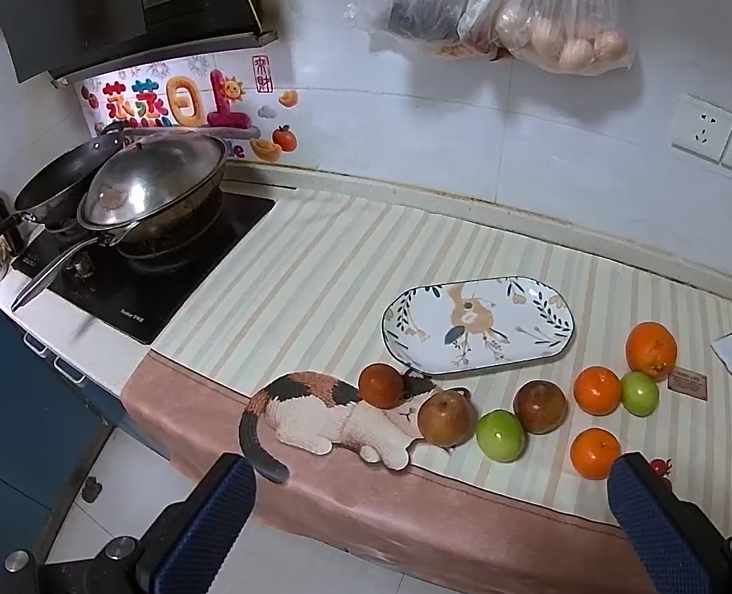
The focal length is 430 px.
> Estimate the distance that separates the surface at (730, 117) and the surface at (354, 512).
747 millimetres
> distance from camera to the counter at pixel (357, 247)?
764 millimetres
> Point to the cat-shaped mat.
(322, 412)
